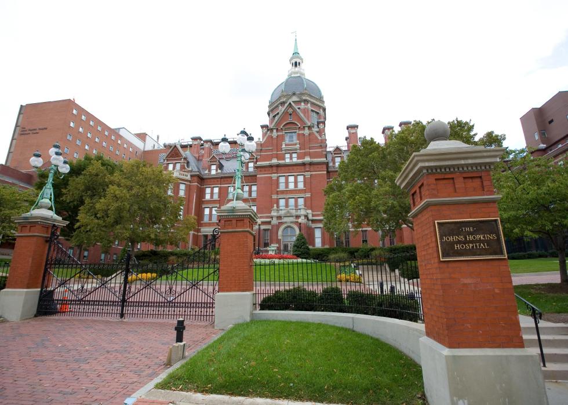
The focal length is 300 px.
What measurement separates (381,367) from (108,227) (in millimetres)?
29858

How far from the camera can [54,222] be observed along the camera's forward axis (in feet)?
38.1

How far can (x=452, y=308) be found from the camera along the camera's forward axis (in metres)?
4.06

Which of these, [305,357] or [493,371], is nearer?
[493,371]

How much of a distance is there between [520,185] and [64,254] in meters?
16.8

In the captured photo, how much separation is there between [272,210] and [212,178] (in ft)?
43.4

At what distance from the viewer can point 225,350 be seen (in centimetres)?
605

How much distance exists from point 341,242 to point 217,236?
3180 cm

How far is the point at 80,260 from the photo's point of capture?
40500mm

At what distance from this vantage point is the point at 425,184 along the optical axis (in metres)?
4.57

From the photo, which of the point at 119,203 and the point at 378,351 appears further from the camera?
the point at 119,203

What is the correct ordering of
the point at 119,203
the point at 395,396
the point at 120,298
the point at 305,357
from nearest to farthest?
the point at 395,396 < the point at 305,357 < the point at 120,298 < the point at 119,203

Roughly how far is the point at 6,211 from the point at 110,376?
27.8 metres

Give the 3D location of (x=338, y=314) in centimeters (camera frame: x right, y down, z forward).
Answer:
(149, 309, 836)

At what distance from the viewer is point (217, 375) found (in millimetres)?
4961

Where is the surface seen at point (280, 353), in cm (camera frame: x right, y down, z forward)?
(-7, 289, 583)

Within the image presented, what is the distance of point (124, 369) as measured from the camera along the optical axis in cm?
566

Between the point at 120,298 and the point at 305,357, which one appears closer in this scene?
the point at 305,357

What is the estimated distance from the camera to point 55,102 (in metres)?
55.2

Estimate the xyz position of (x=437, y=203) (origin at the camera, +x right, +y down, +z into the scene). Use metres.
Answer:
(2.22, 0.01, 4.40)

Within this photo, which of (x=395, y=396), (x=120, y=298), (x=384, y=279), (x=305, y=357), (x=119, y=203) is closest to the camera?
(x=395, y=396)

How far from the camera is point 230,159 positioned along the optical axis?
171 ft

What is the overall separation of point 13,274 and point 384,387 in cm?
1284
